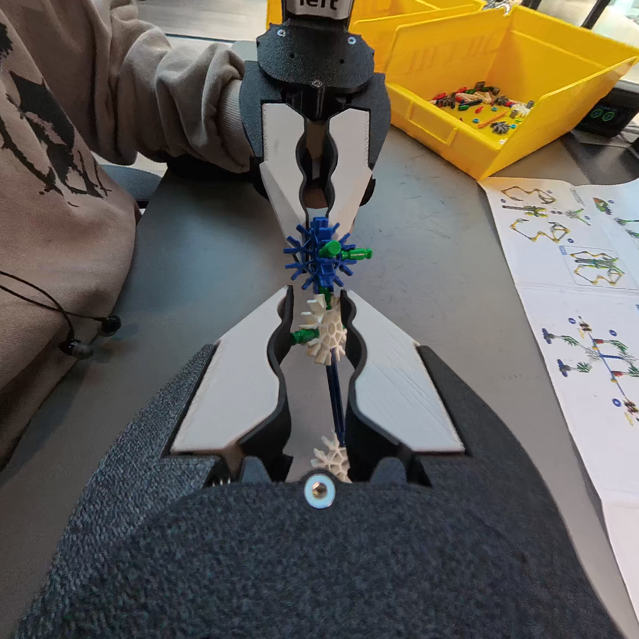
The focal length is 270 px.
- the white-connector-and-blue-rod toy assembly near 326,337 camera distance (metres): 0.14
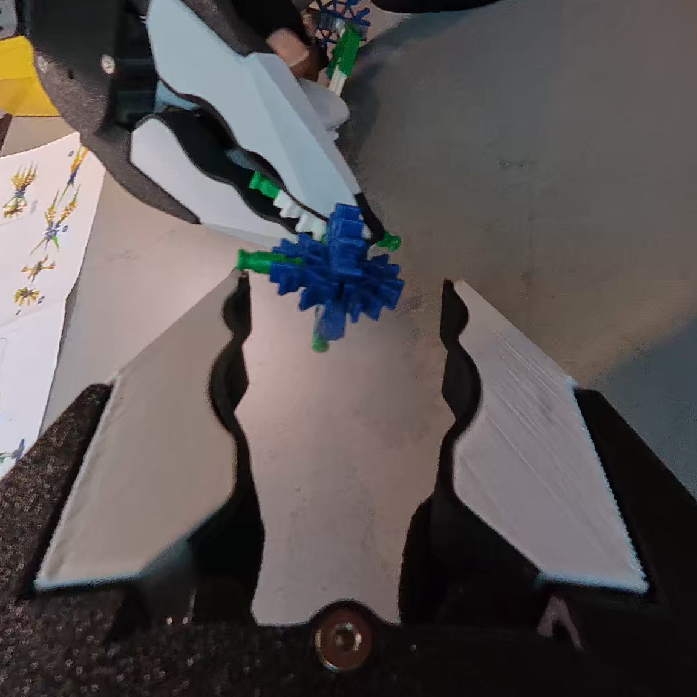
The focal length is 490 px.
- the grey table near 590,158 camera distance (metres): 0.19
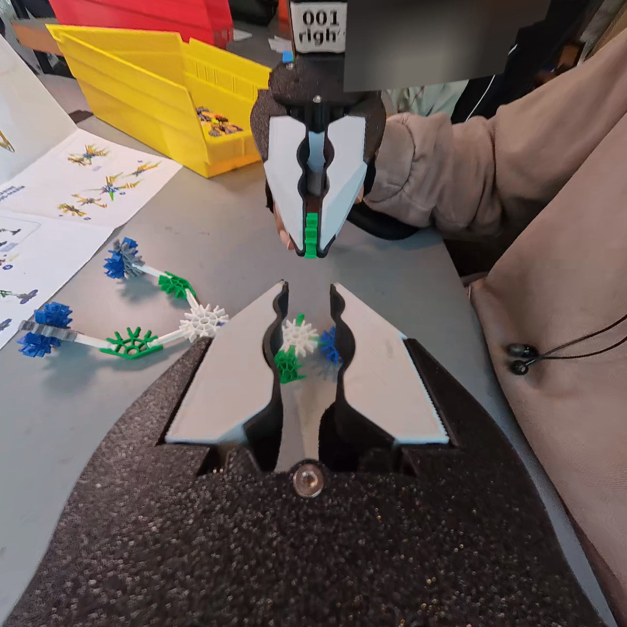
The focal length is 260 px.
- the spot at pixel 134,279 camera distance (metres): 0.24
